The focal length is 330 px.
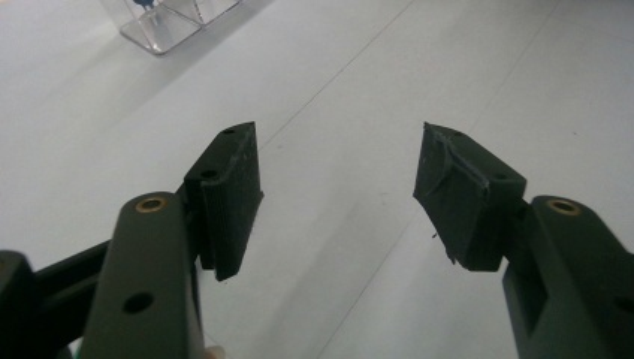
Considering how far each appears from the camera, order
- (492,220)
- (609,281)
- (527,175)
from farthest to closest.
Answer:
(527,175) > (492,220) > (609,281)

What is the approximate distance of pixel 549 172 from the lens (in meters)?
0.173

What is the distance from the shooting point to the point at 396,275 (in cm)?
15.0

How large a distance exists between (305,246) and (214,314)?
51 millimetres

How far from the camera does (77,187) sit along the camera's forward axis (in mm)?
183

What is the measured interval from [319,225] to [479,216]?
3.65 inches

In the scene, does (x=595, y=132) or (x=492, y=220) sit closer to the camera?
(x=492, y=220)

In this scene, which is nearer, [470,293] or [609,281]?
[609,281]

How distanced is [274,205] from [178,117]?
0.301 ft

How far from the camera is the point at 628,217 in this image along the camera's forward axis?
0.158 meters

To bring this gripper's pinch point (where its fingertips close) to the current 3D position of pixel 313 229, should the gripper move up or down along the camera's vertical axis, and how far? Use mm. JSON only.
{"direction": "down", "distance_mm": 30}

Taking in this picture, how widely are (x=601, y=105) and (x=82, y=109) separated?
0.329 meters

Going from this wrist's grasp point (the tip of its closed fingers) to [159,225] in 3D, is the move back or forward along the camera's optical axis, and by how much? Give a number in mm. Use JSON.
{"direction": "back", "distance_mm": 39}

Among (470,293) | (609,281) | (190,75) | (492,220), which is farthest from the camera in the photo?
(190,75)

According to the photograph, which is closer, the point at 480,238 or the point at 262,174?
the point at 480,238

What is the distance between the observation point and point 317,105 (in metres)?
0.206

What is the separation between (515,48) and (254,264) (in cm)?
22.4

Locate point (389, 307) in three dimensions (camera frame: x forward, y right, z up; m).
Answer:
(0.143, 0.032, -0.056)

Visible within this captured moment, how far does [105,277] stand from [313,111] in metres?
0.163

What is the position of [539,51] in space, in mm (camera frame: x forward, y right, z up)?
(222, 153, 88)

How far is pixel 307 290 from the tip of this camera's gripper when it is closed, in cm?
6.9

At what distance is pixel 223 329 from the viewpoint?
141 mm

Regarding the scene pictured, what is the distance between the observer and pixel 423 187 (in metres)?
0.115

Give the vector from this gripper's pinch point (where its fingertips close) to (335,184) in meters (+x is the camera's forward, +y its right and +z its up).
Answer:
(0.068, 0.005, -0.007)

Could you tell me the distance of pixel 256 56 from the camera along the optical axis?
233 mm

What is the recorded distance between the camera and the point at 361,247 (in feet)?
0.516

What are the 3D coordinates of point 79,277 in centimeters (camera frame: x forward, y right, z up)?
(6.8, -5.0, -2.1)
